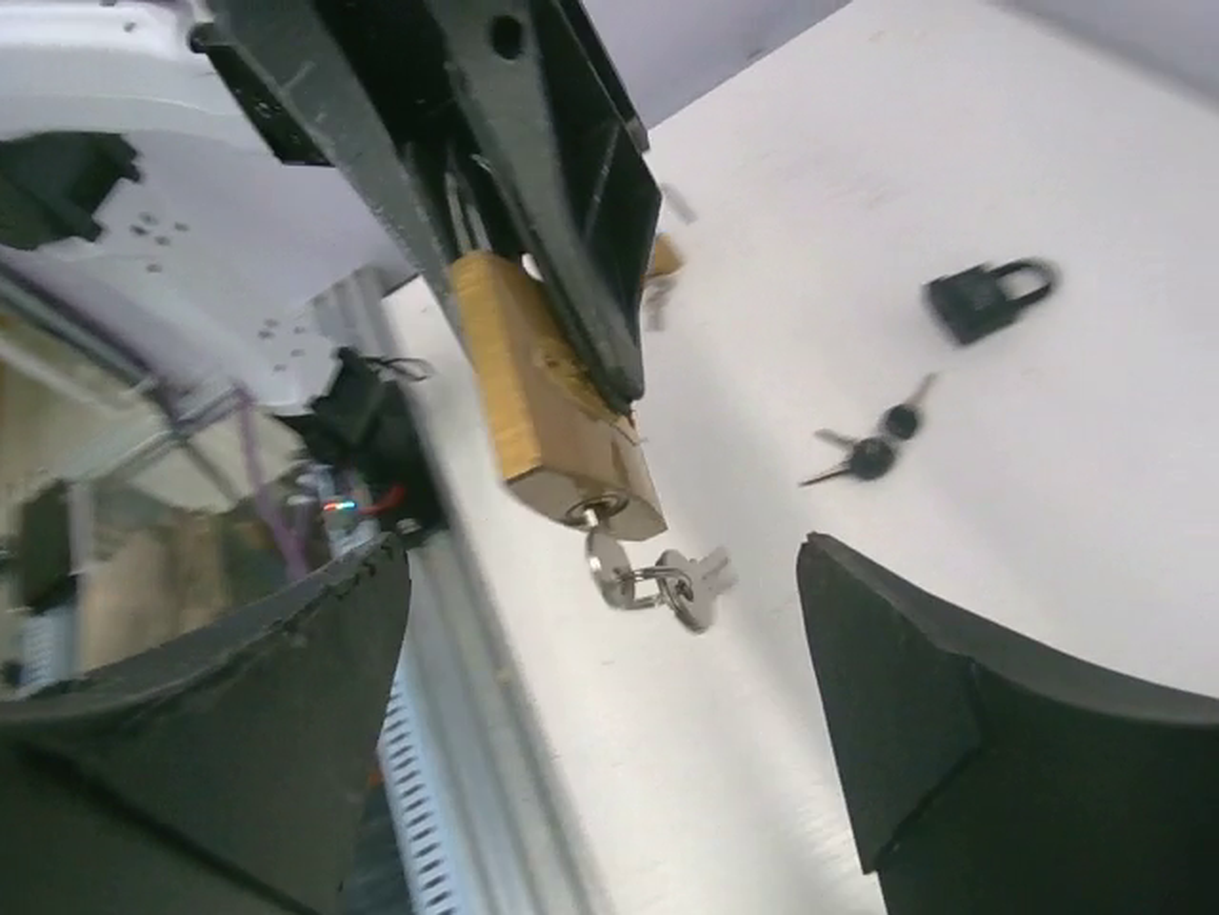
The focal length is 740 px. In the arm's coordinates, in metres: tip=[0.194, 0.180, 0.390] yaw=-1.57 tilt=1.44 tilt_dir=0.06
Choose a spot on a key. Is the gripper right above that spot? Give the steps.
Key: pixel (692, 591)
Spot straight below the gripper: (606, 552)
Error right in the image ≈ 0.010 m
Error up in the image ≈ 0.000 m
Image right, in the arm's axes = (cos(yaw), sin(yaw)) = (cos(-1.57), sin(-1.57)) = (0.001, -1.000)
Image up, in the arm's axes = (-sin(yaw), cos(yaw)) = (1.000, 0.001)
Move = error right · image right + error up · image up = 0.010 · (0.001, -1.000) + 0.000 · (1.000, 0.001) = (0.000, -0.010) m
Target = tip + move = (0.194, 0.180) + (0.000, -0.010) = (0.194, 0.170) m
Distance to move = √(0.000² + (-0.010)²) = 0.010 m
Lined up (within 0.02 m)? 0.010 < 0.02, so yes
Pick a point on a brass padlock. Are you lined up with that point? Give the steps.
Brass padlock: pixel (568, 452)
Spot straight below the gripper: (606, 552)
Error right in the image ≈ 0.001 m
Error up in the image ≈ 0.012 m
Image right, in the arm's axes = (cos(yaw), sin(yaw)) = (cos(-1.57), sin(-1.57)) = (0.001, -1.000)
Image up, in the arm's axes = (-sin(yaw), cos(yaw)) = (1.000, 0.001)
Move = error right · image right + error up · image up = 0.001 · (0.001, -1.000) + 0.012 · (1.000, 0.001) = (0.012, -0.001) m
Target = tip + move = (0.194, 0.180) + (0.012, -0.001) = (0.206, 0.179) m
Distance to move = √(0.012² + (-0.001)²) = 0.012 m
Lined up (within 0.02 m)? 0.012 < 0.02, so yes
